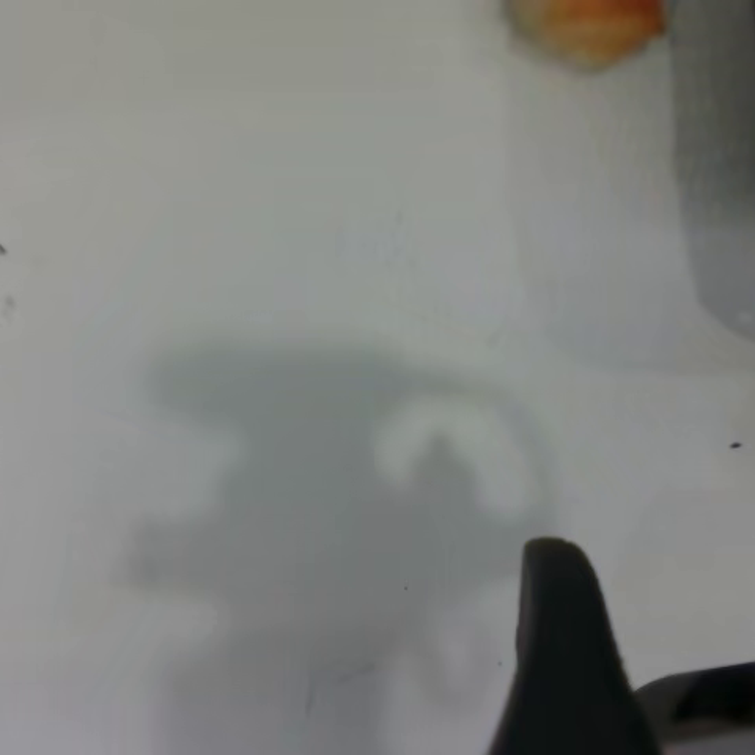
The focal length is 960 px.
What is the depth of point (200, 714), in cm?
37.7
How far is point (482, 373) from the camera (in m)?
0.384
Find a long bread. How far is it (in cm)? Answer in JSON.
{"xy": [587, 25], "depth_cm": 35.6}
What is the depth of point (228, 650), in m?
0.377
